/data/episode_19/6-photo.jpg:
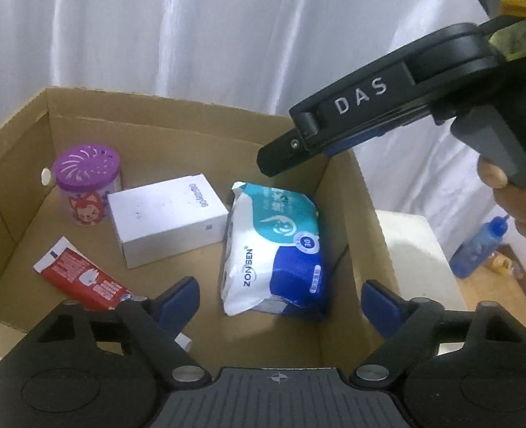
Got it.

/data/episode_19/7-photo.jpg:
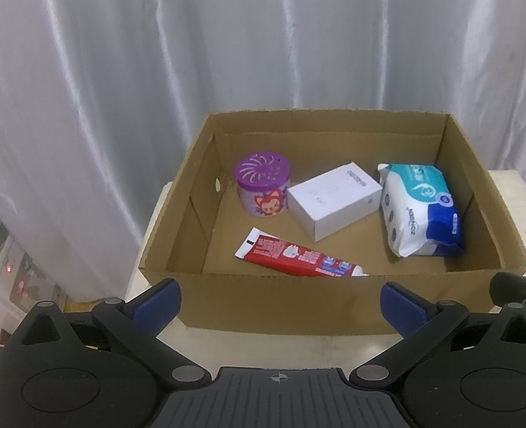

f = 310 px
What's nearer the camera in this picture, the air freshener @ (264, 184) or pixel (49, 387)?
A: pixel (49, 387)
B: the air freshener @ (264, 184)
A: pixel (49, 387)
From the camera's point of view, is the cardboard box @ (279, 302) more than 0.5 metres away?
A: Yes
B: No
B: No
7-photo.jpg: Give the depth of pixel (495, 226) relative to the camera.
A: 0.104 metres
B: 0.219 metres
B: 0.219 metres
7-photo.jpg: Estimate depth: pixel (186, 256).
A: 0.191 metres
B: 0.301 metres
B: 0.301 metres
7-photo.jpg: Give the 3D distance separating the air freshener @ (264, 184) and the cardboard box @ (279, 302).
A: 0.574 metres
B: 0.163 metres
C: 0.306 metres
B: 0.163 metres
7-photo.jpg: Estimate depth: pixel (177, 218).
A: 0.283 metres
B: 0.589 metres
A: 0.283 metres
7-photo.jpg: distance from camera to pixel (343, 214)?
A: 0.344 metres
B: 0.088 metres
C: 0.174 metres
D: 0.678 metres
A: 0.344 metres
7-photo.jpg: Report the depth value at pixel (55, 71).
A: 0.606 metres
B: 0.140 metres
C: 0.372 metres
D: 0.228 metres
C: 0.372 metres
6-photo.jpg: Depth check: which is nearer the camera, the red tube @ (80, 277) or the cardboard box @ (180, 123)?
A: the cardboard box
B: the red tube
B: the red tube
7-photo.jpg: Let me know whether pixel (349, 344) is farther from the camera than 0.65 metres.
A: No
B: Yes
A: No
